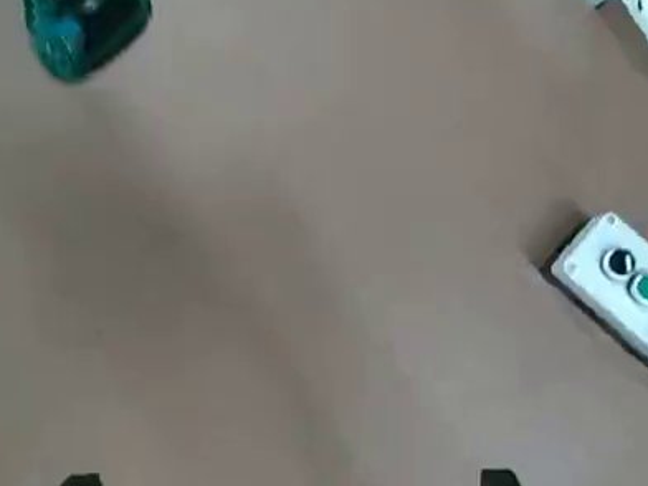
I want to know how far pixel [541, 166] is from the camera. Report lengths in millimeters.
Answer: 648mm
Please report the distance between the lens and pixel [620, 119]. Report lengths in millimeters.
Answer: 653mm
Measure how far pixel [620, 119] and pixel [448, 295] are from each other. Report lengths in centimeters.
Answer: 25.5cm
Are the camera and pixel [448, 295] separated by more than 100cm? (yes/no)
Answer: No
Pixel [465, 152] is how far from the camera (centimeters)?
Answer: 64.9cm
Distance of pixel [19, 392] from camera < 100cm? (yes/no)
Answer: Yes
